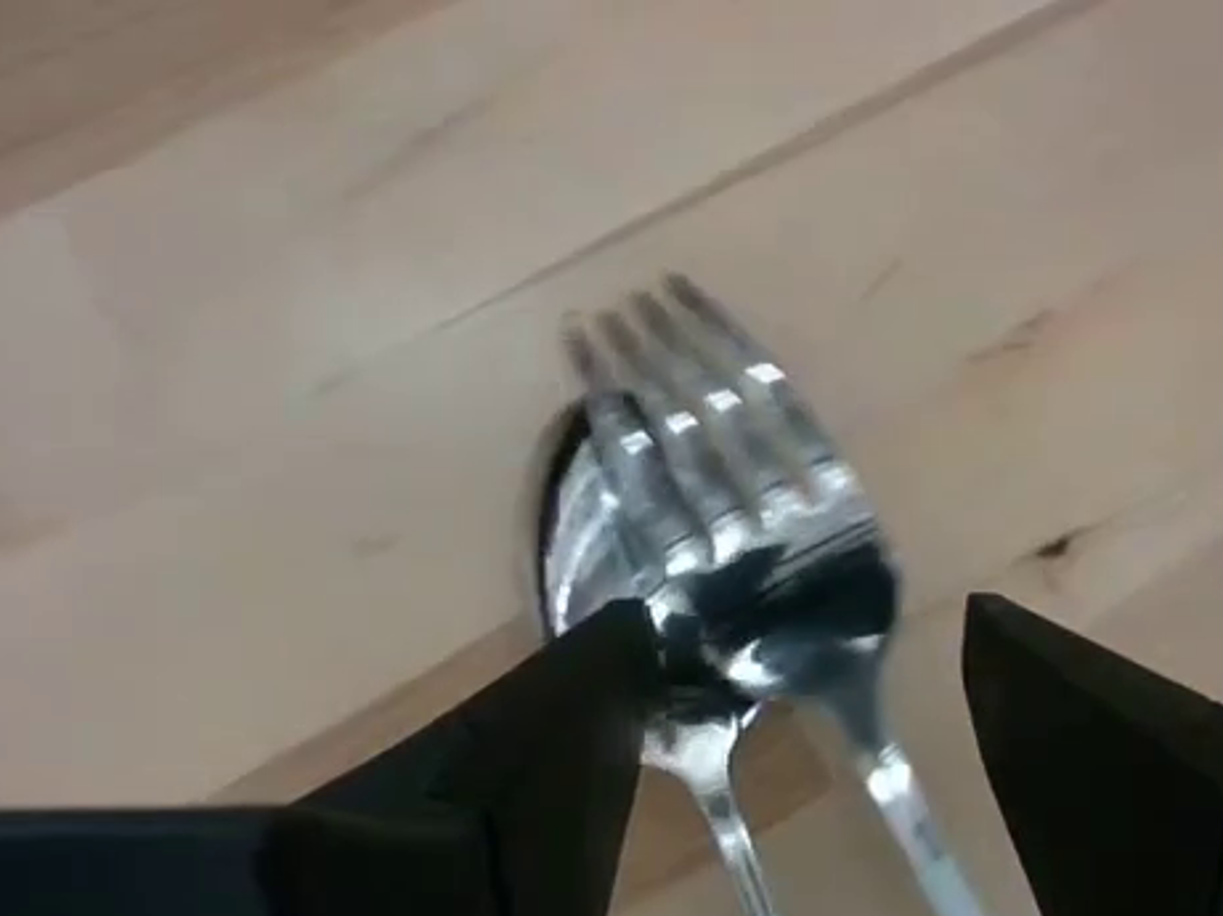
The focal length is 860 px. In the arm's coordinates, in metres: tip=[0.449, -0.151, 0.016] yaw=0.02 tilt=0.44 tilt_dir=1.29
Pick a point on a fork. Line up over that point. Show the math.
Fork: at (722, 452)
Where the gripper would land: (782, 631)
Error right in the picture ≈ -0.008 m
Error up in the picture ≈ 0.024 m
Picture right, in the arm's axes = (cos(yaw), sin(yaw)) = (cos(0.02), sin(0.02)) = (1.000, 0.020)
Picture up, in the arm's axes = (-sin(yaw), cos(yaw)) = (-0.020, 1.000)
Move = error right · picture right + error up · picture up = -0.008 · (1.000, 0.020) + 0.024 · (-0.020, 1.000) = (-0.008, 0.024) m
Goal = tip + move = (0.449, -0.151) + (-0.008, 0.024) = (0.441, -0.127) m
Length of the move = √((-0.008)² + 0.024²) = 0.025 m
Lined up before the move (within 0.02 m)? 0.025 ≥ 0.02, so no
